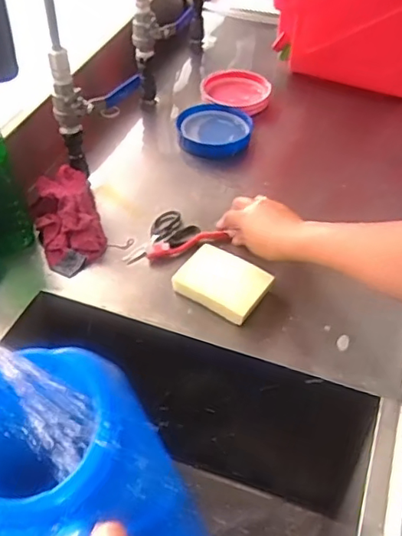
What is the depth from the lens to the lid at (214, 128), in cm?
89.8
